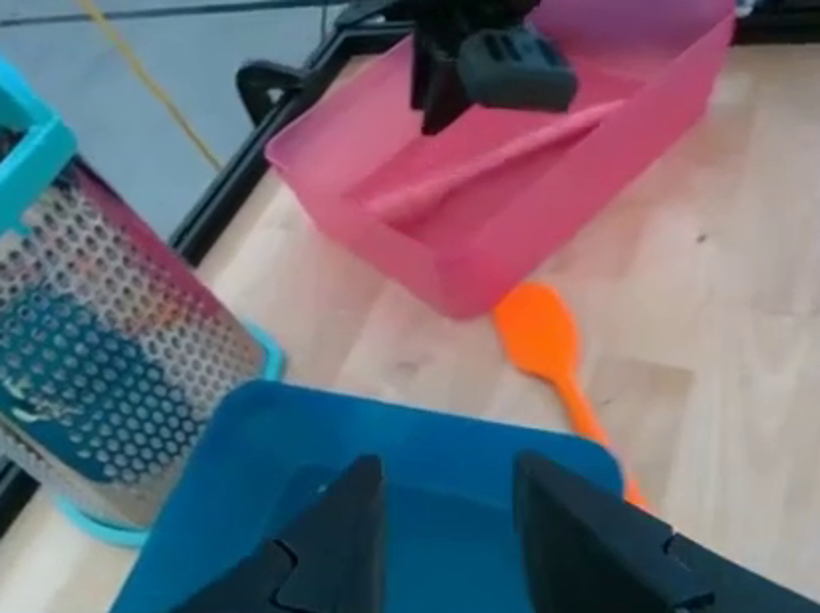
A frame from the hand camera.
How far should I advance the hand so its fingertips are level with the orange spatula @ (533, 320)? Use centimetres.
26.1 cm forward.
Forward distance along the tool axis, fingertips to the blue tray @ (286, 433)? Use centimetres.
The blue tray @ (286, 433): 20.5 cm.
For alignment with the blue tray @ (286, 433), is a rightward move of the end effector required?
nope
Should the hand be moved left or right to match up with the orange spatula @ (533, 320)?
Confirmed: right.
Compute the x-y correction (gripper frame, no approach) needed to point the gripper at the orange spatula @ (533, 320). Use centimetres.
Shift 7.6 cm right and 4.8 cm down.
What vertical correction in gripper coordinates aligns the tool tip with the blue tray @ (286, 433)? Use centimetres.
Go 9.3 cm down.
